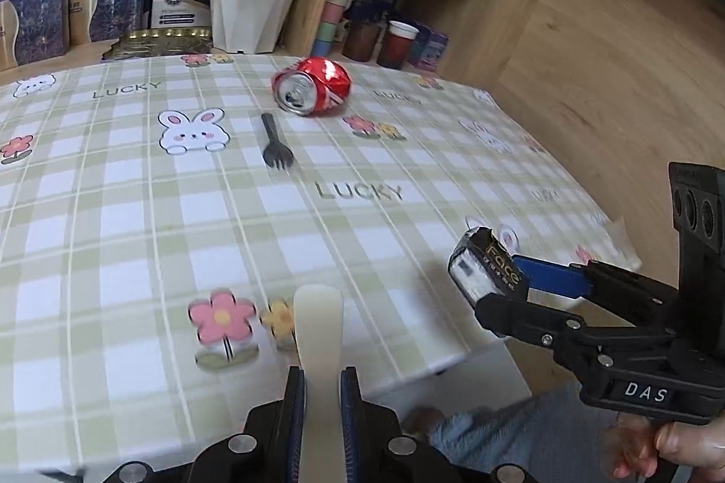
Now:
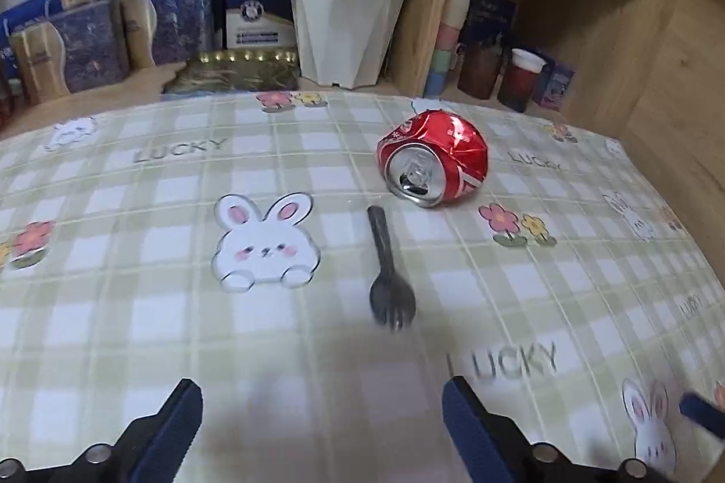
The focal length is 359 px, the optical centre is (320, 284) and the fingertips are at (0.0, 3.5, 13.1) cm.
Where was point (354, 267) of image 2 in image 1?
[252, 142]
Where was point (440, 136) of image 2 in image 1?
[316, 71]
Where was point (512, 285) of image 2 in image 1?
[365, 156]
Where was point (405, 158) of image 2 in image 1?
[290, 83]
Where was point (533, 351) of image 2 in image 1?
[381, 188]
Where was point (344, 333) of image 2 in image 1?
[247, 171]
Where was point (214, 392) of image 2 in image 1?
[164, 201]
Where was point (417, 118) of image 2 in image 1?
[301, 62]
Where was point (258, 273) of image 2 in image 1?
[189, 146]
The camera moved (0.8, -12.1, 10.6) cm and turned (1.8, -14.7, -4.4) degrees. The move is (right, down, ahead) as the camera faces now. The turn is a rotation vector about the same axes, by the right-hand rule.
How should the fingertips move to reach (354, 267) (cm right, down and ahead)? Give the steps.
Same point in image 1: (252, 142)
Lens distortion: too large to triangulate
Depth ≈ 23.7 cm
Right of the camera = (x - centre x) × depth / focal length = (354 - 320) × 23.7 / 359 = 2.2 cm
Down from the camera = (y - centre y) × depth / focal length = (267 - 284) × 23.7 / 359 = -1.1 cm
Offset = (right, down, depth) - fingertips = (2.2, -1.1, 23.7) - (0.0, 3.5, 13.1) = (2.2, -4.6, 10.6) cm
Would the fingertips close on that exact spot? no
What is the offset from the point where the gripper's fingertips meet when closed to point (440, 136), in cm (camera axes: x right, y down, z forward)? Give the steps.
Same point in image 1: (316, 71)
Lens distortion: too large to triangulate
Depth ≈ 28.1 cm
Right of the camera ≈ 10.4 cm
Down from the camera ≈ -12.9 cm
Offset = (right, down, depth) - fingertips = (10.4, -12.9, 28.1) - (0.0, 3.5, 13.1) = (10.4, -16.4, 15.0) cm
Would the fingertips close on that exact spot? no
